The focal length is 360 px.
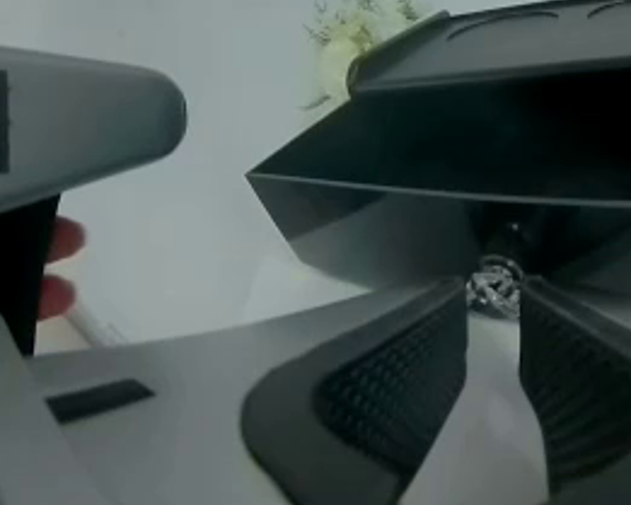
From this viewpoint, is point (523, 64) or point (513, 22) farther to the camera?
point (513, 22)

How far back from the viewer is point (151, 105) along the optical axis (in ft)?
0.338

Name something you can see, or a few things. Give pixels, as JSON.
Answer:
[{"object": "small shiny drawer knob", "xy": [496, 286]}]

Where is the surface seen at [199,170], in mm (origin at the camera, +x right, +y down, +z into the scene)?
(-178, -113, 588)

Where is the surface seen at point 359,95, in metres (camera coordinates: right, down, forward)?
(0.019, -0.080, 0.184)

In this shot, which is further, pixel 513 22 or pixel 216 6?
pixel 216 6

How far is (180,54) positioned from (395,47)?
40.7 centimetres

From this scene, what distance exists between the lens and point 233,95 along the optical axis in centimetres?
51.9

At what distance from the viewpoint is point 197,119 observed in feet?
1.810

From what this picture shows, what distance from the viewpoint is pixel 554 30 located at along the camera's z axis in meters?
0.136

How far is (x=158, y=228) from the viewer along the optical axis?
56.5 cm

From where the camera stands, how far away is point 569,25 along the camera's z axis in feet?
0.432

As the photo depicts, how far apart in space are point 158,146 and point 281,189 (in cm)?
5.9

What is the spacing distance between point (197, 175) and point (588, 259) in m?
0.574

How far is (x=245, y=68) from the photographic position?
1.608 feet

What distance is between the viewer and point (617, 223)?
79mm

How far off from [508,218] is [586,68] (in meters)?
0.074
